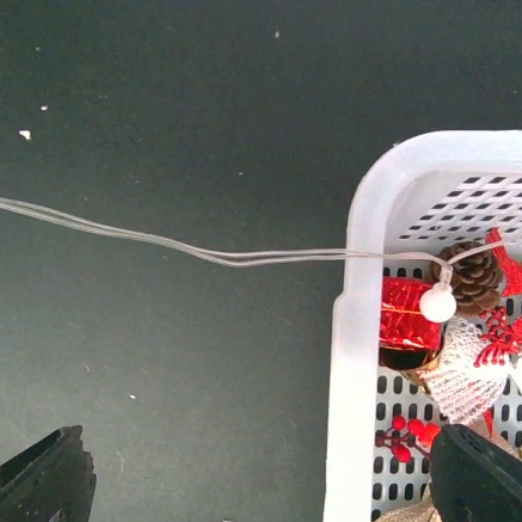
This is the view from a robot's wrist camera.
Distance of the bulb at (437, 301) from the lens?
About 22.2 centimeters.

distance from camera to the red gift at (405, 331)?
The depth is 22.8 centimeters.

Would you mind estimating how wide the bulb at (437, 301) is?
About 1.6 centimeters across.

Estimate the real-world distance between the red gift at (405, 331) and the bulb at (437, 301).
Around 2.1 centimeters.

